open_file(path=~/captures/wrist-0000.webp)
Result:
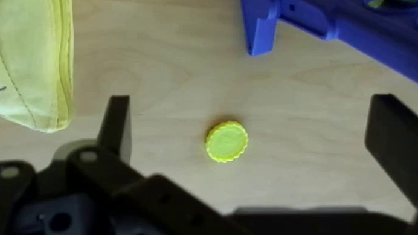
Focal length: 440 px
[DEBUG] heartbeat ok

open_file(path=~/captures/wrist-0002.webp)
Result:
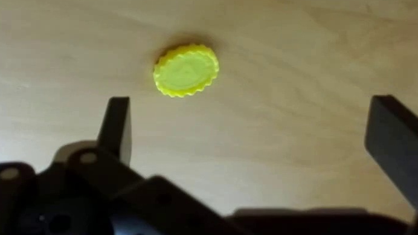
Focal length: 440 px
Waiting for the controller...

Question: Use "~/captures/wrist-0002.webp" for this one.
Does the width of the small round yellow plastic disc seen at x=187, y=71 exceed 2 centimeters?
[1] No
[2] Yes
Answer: [2]

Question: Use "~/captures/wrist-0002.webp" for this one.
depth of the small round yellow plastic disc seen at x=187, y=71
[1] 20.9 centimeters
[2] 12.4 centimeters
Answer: [1]

